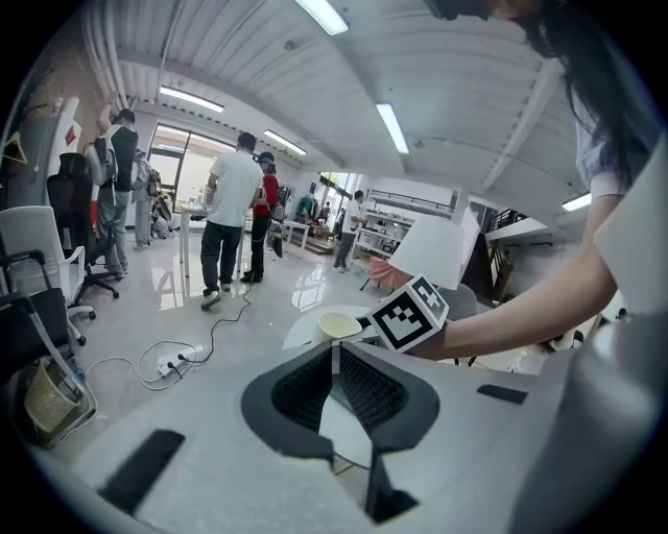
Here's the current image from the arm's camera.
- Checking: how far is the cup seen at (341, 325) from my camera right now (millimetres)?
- Maybe 261 millimetres.
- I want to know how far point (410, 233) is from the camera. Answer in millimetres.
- I'd say 415 millimetres.
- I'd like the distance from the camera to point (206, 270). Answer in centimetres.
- I'd say 121.2 centimetres.
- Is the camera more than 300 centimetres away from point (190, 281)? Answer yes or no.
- no
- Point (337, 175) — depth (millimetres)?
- I'd say 4949 millimetres.
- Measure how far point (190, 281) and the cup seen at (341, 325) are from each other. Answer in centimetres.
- About 198.6 centimetres.
